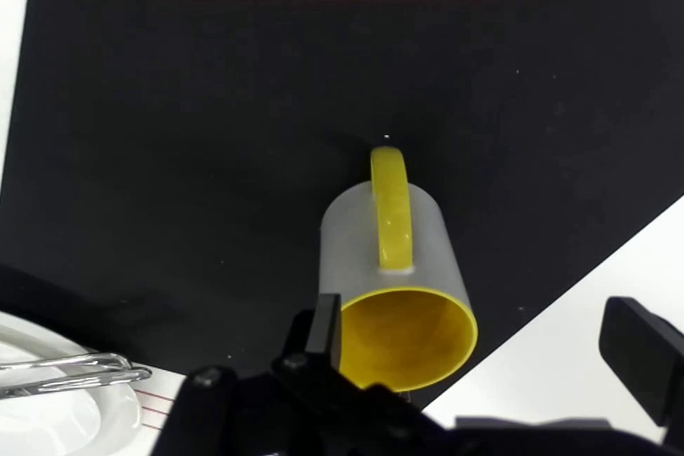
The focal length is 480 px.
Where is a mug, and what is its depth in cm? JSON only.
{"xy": [389, 266], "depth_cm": 22.2}
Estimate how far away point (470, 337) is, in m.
0.247
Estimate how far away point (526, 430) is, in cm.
8.6
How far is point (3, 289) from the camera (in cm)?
33.2
